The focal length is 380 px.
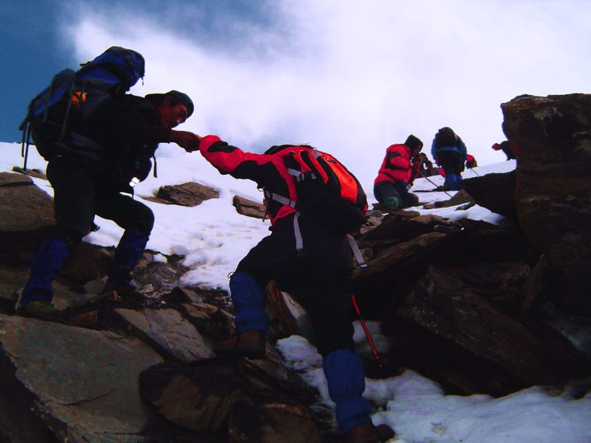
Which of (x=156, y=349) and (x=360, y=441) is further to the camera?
(x=156, y=349)

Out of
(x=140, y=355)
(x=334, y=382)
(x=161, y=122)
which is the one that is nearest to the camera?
(x=334, y=382)

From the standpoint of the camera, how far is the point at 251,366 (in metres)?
3.44

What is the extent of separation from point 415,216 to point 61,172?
448 cm

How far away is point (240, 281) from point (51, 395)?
1.52 metres

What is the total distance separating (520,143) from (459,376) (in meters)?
2.41

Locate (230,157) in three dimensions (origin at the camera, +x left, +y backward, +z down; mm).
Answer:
(579, -3342, -568)

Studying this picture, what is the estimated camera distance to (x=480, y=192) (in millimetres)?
4344

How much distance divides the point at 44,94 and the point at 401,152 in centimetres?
922

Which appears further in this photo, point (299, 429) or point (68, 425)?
point (299, 429)

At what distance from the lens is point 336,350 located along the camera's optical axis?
297 centimetres

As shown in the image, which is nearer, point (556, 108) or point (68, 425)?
point (68, 425)

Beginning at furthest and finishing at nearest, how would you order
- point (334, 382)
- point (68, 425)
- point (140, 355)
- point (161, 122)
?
1. point (161, 122)
2. point (140, 355)
3. point (334, 382)
4. point (68, 425)

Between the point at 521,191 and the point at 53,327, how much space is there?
4439mm

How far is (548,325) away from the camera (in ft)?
11.0

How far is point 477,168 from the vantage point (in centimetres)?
1822

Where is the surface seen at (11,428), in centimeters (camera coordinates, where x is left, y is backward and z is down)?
(176, -233, 128)

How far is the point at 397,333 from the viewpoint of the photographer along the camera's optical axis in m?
3.96

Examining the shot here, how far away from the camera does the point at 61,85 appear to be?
12.4 ft

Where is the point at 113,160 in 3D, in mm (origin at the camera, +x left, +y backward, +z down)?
(1988, -4113, -664)

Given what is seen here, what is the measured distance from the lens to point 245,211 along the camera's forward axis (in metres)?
11.5

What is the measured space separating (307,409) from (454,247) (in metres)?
2.54

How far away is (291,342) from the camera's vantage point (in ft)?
14.1
